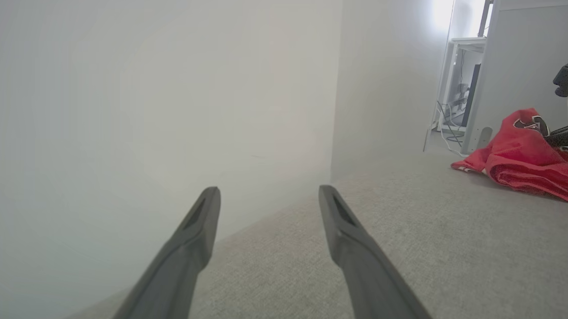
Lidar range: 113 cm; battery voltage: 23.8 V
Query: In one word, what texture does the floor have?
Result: Speckled
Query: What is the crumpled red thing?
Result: A piece of red fabric, possibly a bag
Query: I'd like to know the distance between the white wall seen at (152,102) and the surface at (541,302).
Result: I'd say 16.0 inches.
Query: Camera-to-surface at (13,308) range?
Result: The camera is 9.5 inches from the surface at (13,308).
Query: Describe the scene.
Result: Two dark gripper fingers reach over a speckled, pale grey-beige surface beside a plain white wall. On the right lies a crumpled red fabric item with some black parts. Behind it, a grey panel and a white frame with cables are visible in the background.
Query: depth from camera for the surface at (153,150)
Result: Maybe 12.6 inches.
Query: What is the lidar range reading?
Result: The lidar range reading is 113 cm.
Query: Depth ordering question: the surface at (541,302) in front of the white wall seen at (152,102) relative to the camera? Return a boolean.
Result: True
